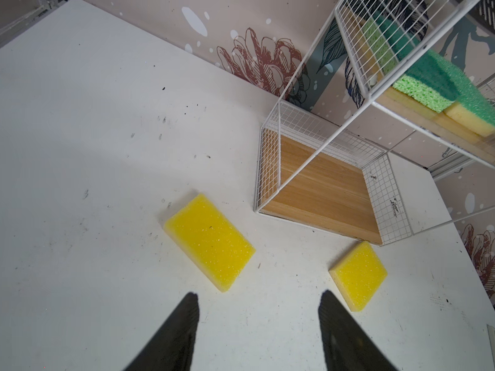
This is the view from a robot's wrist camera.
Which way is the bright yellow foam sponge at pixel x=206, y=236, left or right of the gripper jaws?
Left!

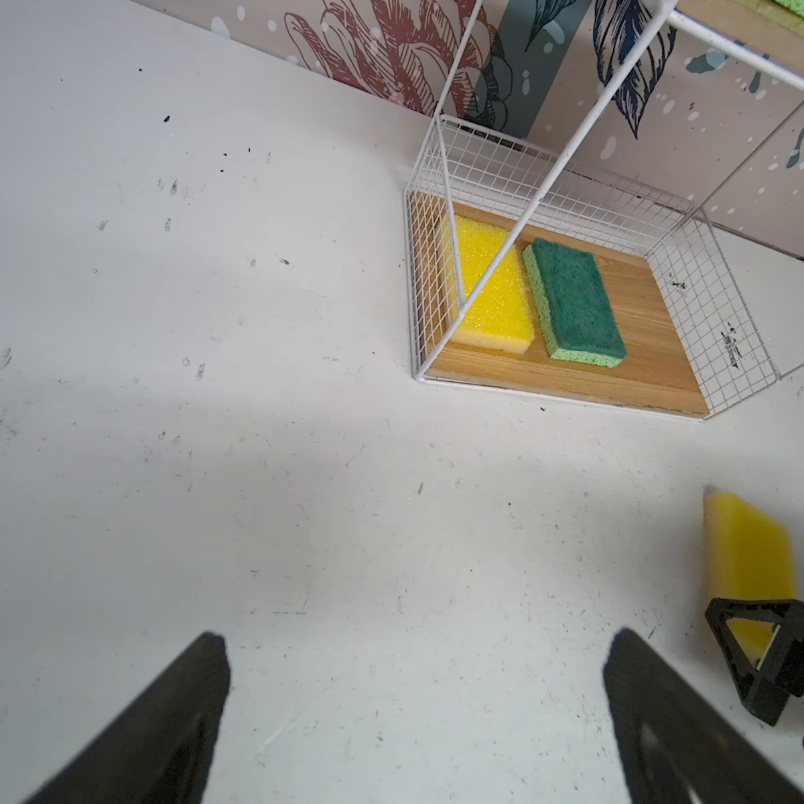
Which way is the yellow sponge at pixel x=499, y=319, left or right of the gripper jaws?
Right!

